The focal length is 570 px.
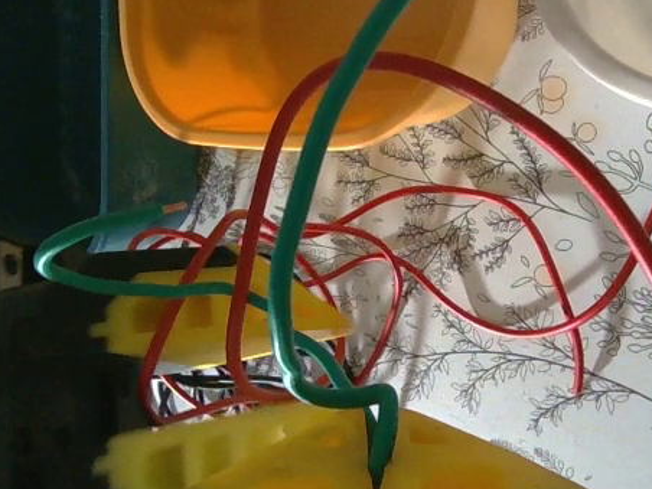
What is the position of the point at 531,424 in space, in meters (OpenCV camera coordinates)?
(0.082, 0.072, 0.220)

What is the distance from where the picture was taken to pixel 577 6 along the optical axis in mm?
134

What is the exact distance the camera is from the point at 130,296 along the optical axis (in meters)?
0.145

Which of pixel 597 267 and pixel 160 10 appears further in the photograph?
pixel 160 10

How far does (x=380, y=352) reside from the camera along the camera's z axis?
0.852ft

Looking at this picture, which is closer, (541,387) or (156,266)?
(156,266)

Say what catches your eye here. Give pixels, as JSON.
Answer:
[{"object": "green cable", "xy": [320, 111]}]

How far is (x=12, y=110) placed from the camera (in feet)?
1.211

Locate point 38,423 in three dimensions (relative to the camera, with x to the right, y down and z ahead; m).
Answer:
(-0.070, 0.044, 0.143)

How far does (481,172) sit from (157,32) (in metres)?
0.151

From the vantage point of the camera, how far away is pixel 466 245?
0.227 metres

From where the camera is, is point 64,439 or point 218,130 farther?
point 218,130

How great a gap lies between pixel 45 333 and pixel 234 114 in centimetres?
13.9

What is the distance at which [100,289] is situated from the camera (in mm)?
146

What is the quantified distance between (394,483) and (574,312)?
0.521 feet

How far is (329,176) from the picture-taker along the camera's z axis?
0.265 m

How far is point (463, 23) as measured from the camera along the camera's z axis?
14.7 centimetres

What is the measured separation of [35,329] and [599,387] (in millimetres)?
184
